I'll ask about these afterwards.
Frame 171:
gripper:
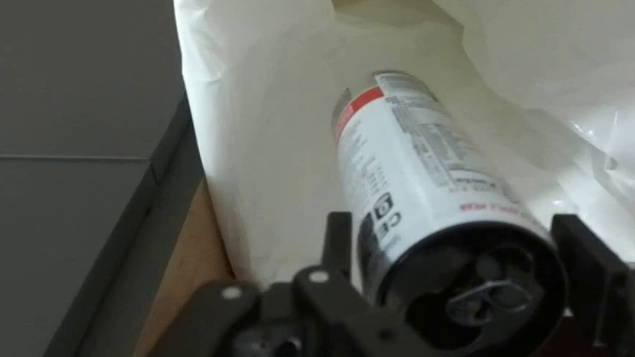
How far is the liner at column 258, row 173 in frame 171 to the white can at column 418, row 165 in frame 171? 20 cm
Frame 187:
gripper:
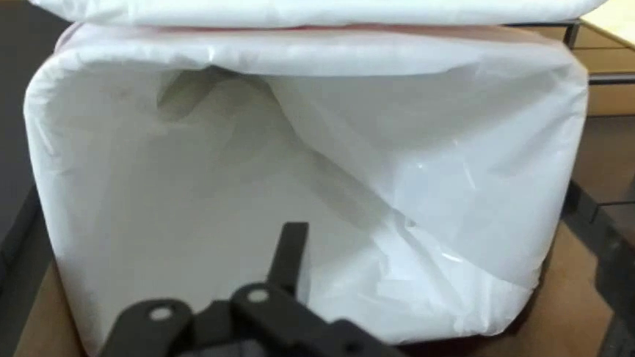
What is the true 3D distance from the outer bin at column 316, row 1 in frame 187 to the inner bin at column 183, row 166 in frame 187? 28 cm
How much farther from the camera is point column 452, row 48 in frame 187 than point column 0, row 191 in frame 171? 5 cm
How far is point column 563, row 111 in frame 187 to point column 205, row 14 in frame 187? 25 cm
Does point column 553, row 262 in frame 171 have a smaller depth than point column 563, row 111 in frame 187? yep
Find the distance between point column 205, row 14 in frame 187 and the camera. 30 cm
